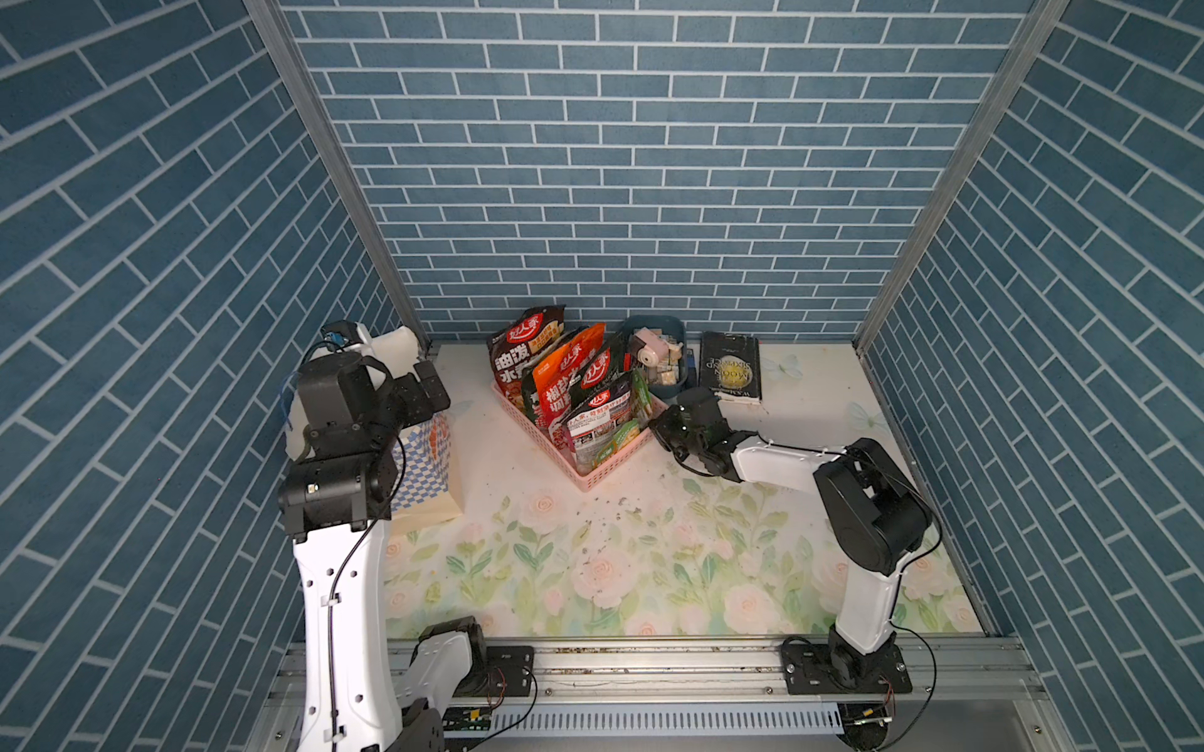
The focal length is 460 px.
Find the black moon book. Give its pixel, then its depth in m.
(729, 363), 1.171 m
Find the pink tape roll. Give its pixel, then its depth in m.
(654, 351), 1.113 m
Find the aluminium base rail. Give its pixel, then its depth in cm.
(950, 694), 113.3 cm
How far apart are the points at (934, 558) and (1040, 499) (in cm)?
22.0
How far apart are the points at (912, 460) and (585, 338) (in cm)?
80.8
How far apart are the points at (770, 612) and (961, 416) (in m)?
0.541
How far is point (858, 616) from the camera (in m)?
0.612
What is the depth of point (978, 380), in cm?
86.8
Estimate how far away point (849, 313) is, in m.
1.209
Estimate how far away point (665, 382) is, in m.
1.113
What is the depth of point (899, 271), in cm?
108.0
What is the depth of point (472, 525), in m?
0.916
